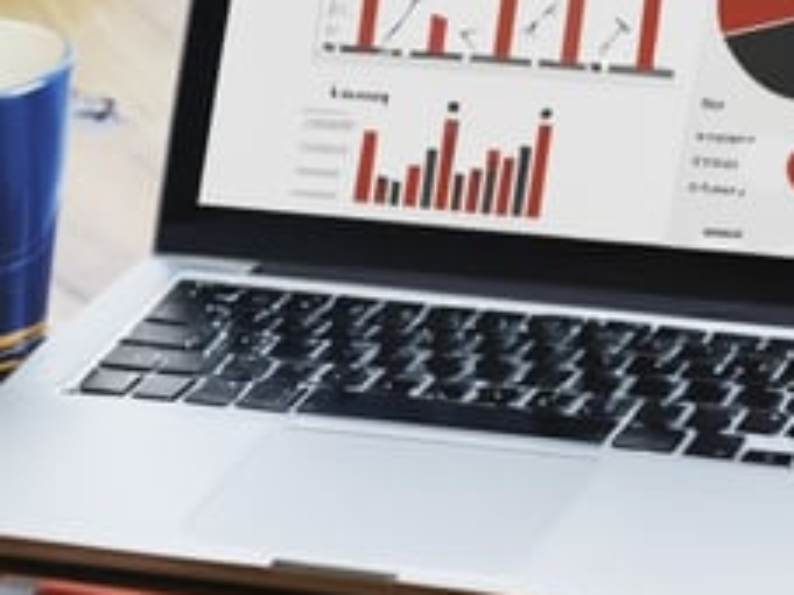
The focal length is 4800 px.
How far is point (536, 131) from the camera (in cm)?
152.7
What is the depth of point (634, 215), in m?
1.513
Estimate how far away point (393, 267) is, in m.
1.521
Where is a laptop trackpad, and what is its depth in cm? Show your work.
Location: (390, 502)
Edges: (201, 505), (575, 495)
Span in the image = sqrt((575 - 201)^2 + (505 - 495)^2) = 374 px
Physical span: about 10.9 cm
Distance from the camera = focal length * physical span / span in the image = 4800 * 10.9 / 374 = 139.9 cm
